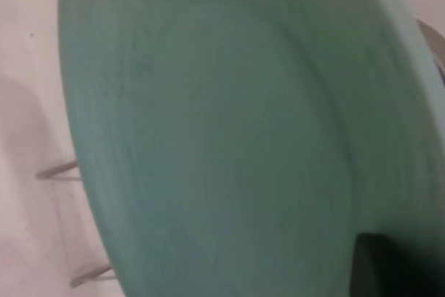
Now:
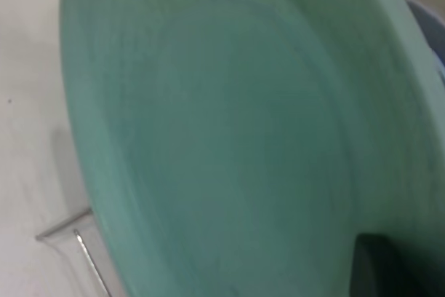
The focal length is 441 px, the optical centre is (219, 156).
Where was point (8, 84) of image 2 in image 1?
[35, 20]
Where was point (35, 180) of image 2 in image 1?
[44, 120]
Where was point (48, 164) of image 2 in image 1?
[59, 109]
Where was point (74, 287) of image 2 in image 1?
[62, 230]
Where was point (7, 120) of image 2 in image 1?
[28, 55]
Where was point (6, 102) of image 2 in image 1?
[30, 37]
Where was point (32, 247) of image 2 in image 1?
[30, 185]
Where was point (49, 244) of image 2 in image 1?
[47, 185]
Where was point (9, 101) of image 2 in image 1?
[34, 37]
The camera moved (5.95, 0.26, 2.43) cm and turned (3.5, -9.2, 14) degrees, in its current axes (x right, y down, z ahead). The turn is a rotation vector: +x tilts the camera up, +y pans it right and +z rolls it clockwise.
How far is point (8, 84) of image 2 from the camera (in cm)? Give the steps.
Match in image 1: (35, 20)
Lens distortion: small
Corrected for the turn = (35, 20) rotated by (-3.5, 9.2, -14) degrees = (93, 92)
Shift in x = 93 - 8 = 85 px
Pixels from centre = 93 - 219 = -126 px
Depth = (focal length × move right - pixels from centre × move ahead) / shift = (441 × 5.95 - (-126) × 2.43) / 85 = (2623.95 - (-306.18)) / 85 = 2930.13 / 85 = 34.5 cm
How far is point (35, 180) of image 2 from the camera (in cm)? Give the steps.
Match in image 1: (44, 120)
Lens distortion: small
Corrected for the turn = (44, 120) rotated by (-3.5, 9.2, -14) degrees = (121, 181)
Shift in x = 121 - 35 = 86 px
Pixels from centre = 121 - 219 = -98 px
Depth = (focal length × move right - pixels from centre × move ahead) / shift = (441 × 5.95 - (-98) × 2.43) / 86 = (2623.95 - (-238.14)) / 86 = 2862.09 / 86 = 33.3 cm
